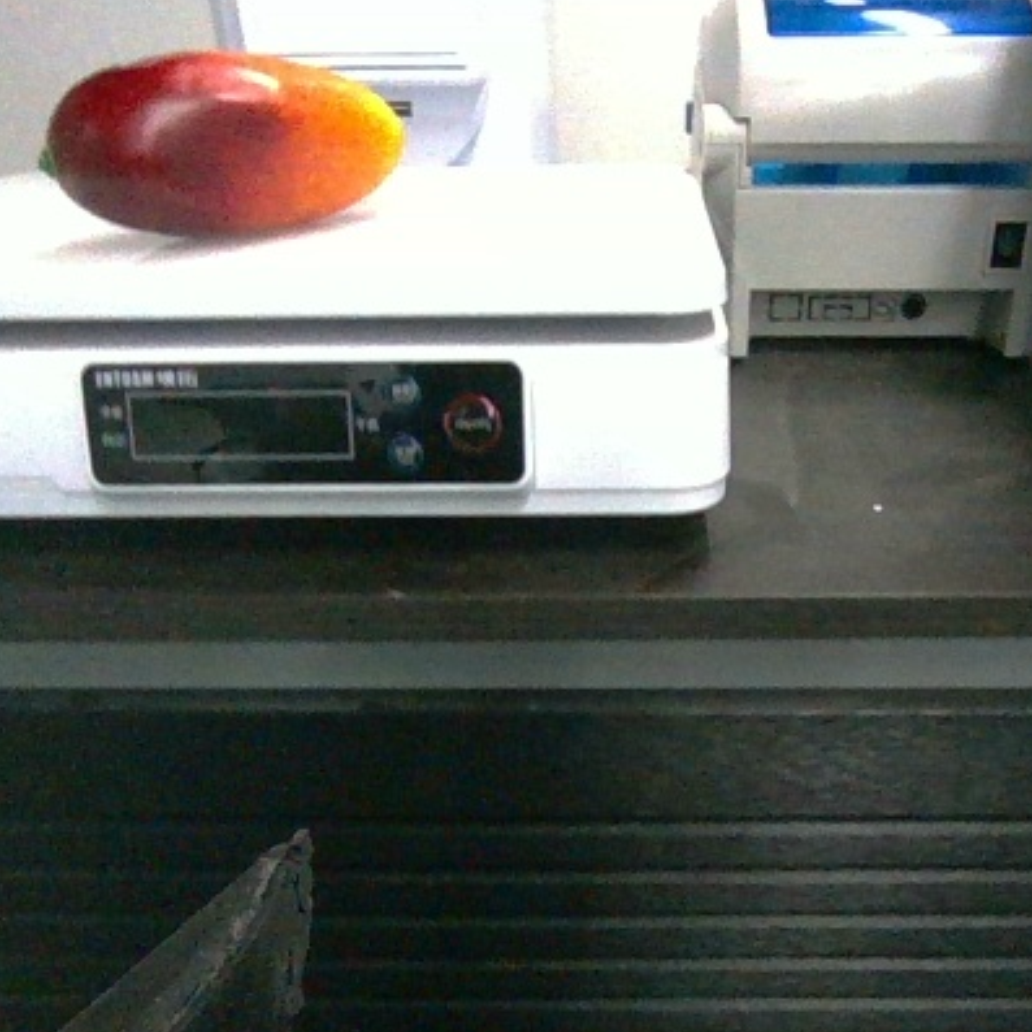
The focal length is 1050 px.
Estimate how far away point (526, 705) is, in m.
0.333
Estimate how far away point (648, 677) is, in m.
0.334
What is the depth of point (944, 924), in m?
0.377
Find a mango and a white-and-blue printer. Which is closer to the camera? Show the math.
Mango: at (224, 144), depth ~ 33.6 cm
White-and-blue printer: at (885, 172), depth ~ 50.6 cm
Comparison: 33.6 < 50.6
Closer to the camera: mango
